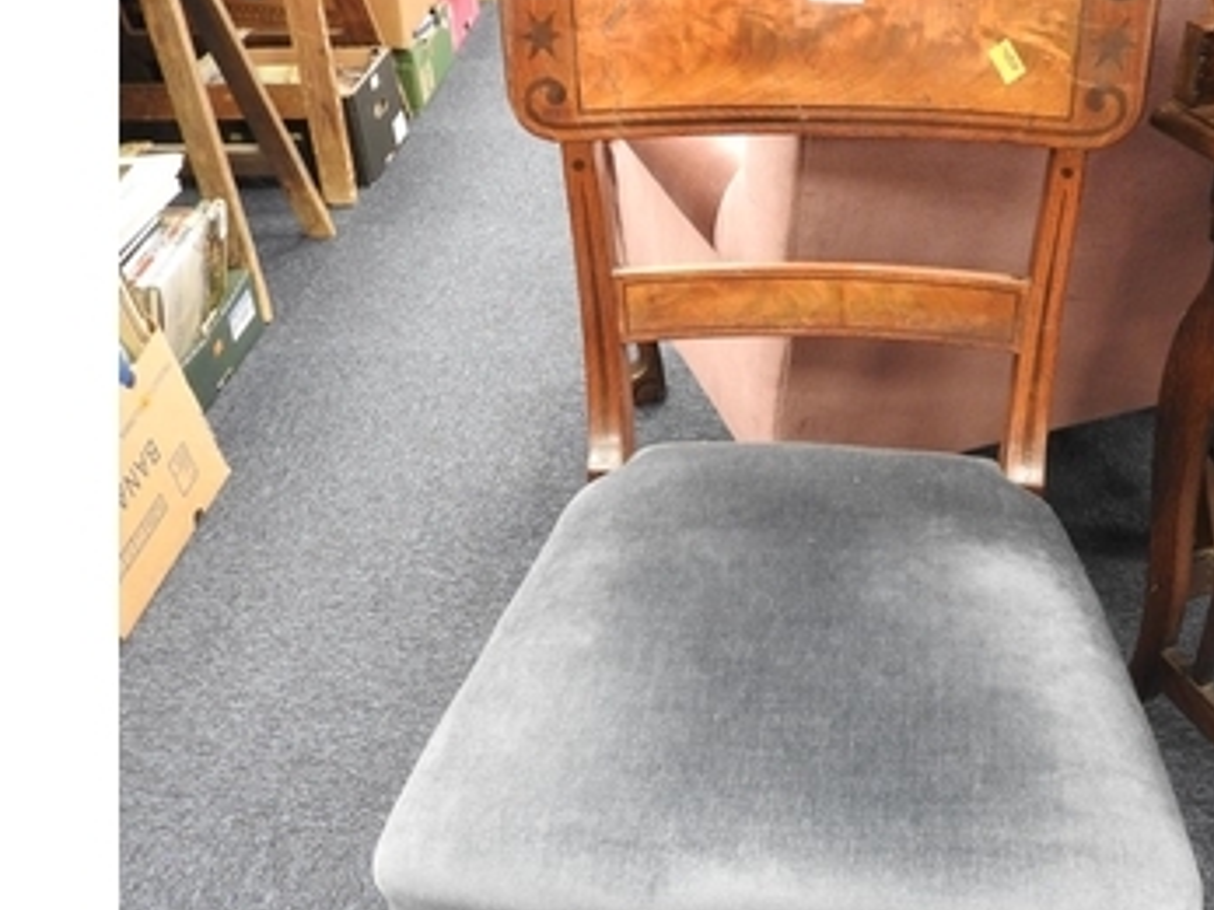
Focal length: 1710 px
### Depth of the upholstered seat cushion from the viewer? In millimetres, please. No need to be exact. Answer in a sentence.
Relative to the camera, the upholstered seat cushion sits at a depth of 959 millimetres.

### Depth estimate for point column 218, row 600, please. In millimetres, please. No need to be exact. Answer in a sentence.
Along the camera's viewing axis, point column 218, row 600 is 1648 millimetres out.

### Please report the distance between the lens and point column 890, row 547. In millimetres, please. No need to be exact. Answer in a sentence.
Point column 890, row 547 is at a depth of 1092 millimetres.

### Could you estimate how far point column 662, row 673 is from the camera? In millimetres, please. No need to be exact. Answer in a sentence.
Looking through the camera, point column 662, row 673 is about 999 millimetres away.

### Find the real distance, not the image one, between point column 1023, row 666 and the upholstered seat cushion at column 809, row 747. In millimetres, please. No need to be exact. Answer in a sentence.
The straight-line distance between point column 1023, row 666 and the upholstered seat cushion at column 809, row 747 is 141 millimetres.

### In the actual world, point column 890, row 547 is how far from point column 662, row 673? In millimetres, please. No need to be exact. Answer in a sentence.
distance from point column 890, row 547 to point column 662, row 673 is roughly 182 millimetres

